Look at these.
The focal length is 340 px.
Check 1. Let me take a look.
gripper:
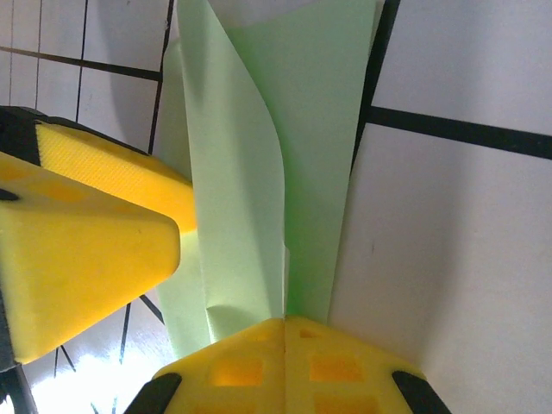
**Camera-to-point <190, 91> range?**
4.6 inches

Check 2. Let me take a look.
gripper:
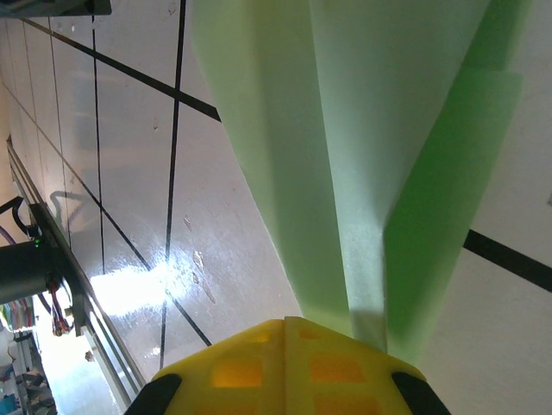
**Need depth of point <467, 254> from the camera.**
2.6 inches

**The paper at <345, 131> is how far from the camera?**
2.9 inches

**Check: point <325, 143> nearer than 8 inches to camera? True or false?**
true

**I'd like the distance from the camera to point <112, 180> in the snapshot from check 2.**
8.3 inches

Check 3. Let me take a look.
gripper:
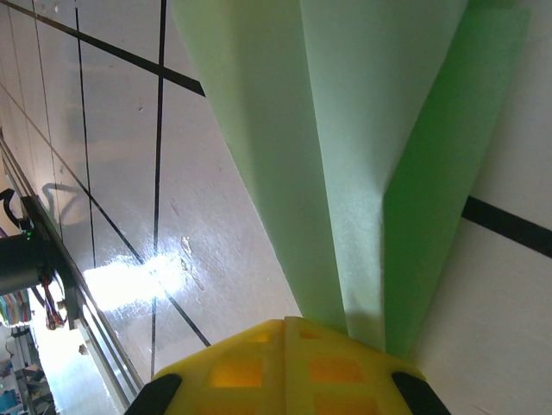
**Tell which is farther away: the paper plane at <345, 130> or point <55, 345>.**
point <55, 345>

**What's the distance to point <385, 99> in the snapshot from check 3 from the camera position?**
2.5 inches

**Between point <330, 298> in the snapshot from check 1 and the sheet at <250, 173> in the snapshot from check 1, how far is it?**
1.6 inches

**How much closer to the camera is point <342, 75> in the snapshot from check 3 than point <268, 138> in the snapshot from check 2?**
1.2 inches

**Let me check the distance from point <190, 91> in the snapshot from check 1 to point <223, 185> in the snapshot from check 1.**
1.4 inches

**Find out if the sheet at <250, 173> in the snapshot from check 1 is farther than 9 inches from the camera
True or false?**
false

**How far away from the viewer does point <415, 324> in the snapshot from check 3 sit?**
2.8 inches

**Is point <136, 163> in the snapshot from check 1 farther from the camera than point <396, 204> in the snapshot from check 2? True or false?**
true

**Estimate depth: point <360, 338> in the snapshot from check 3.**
3.1 inches

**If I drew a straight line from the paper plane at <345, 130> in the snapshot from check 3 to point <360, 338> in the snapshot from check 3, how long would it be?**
1.9 inches

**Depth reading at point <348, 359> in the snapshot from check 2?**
2.7 inches

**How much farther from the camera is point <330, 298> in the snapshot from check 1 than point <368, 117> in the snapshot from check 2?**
0.8 inches

